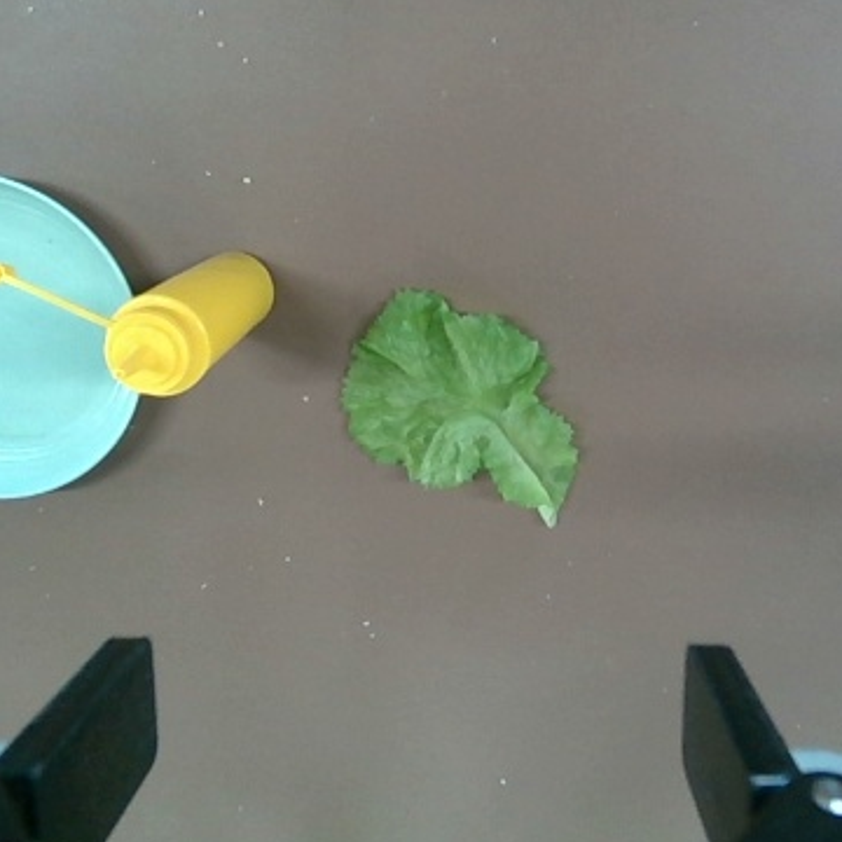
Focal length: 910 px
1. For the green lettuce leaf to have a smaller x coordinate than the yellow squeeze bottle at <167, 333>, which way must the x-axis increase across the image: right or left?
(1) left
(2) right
1
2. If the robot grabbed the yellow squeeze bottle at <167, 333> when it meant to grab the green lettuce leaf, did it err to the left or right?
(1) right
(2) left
2
